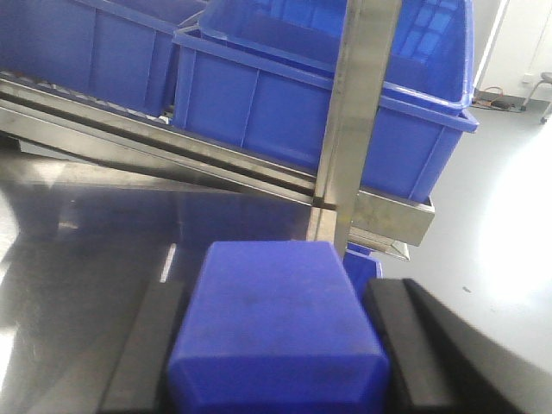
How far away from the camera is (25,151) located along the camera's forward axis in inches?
26.80

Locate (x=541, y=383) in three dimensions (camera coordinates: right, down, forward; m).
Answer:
(0.042, 0.030, 0.068)

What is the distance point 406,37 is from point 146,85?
518 millimetres

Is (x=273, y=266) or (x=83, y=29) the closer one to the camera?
(x=273, y=266)

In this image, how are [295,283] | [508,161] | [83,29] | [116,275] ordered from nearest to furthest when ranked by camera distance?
1. [295,283]
2. [116,275]
3. [83,29]
4. [508,161]

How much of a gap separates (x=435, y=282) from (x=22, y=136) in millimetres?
1514

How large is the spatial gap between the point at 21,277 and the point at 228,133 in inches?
14.34

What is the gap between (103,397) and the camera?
7.5 cm

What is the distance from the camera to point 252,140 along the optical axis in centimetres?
69.0

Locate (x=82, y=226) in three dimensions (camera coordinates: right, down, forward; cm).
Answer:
(-23.3, 4.0, 51.8)

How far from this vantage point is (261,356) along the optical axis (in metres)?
0.08

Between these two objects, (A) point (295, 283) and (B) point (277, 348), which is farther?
(A) point (295, 283)

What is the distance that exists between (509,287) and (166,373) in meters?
1.92

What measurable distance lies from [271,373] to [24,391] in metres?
0.33

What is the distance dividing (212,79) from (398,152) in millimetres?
306

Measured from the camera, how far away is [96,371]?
8.4cm

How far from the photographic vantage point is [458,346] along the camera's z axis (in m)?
0.08

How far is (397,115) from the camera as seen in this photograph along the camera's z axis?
62.9 cm

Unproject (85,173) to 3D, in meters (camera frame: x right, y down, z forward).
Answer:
(-0.281, -0.029, 0.635)

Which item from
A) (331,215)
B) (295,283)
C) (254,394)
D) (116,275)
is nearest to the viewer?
(254,394)

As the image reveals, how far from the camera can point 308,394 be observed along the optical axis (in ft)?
0.25

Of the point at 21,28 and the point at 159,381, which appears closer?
the point at 159,381

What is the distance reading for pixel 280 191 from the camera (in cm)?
66.2
